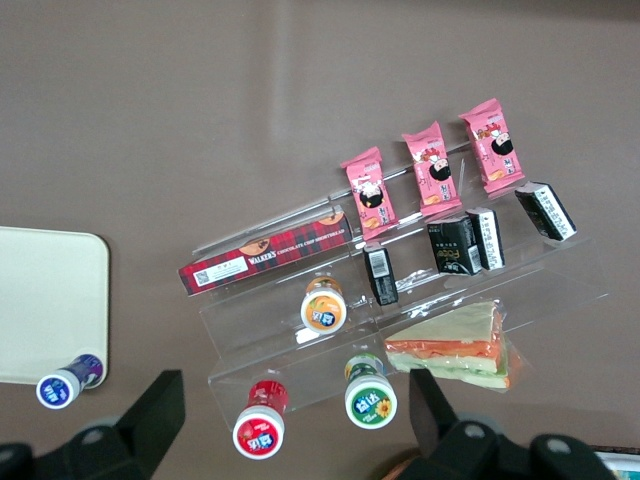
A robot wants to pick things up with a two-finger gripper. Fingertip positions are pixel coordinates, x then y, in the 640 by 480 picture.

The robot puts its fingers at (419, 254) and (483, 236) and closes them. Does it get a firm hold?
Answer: No

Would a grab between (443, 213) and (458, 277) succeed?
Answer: Yes

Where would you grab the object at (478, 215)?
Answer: [[456, 211], [466, 276]]

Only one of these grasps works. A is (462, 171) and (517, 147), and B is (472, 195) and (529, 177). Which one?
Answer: A

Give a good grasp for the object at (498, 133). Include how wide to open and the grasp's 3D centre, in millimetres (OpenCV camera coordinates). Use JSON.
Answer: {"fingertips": [[457, 152], [518, 151]], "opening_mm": 90, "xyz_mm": [242, -132, 569]}

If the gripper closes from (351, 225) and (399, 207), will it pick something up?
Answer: No

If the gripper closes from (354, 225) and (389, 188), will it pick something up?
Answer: No

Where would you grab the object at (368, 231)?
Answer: [[341, 184], [394, 201]]

